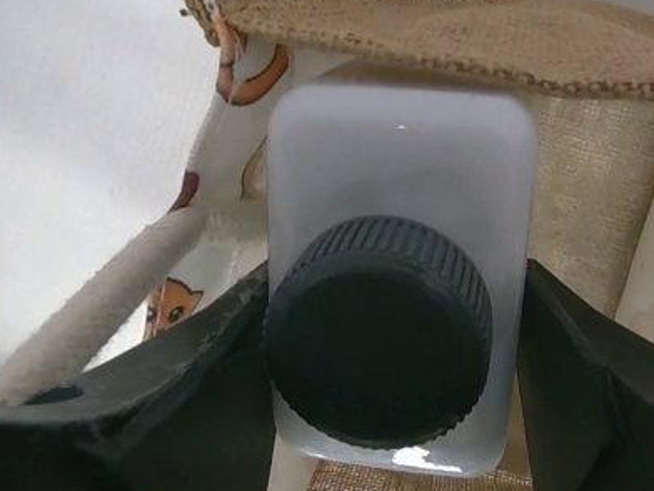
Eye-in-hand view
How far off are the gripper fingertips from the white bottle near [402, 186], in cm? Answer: 4.9
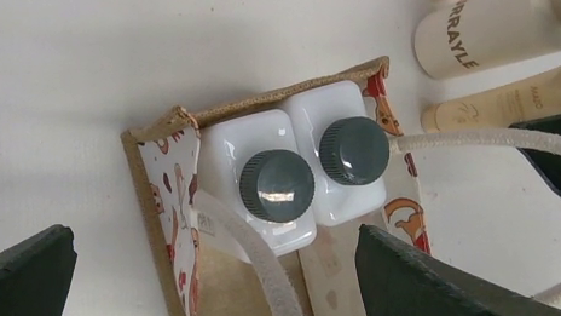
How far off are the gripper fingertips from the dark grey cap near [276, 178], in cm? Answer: 8.2
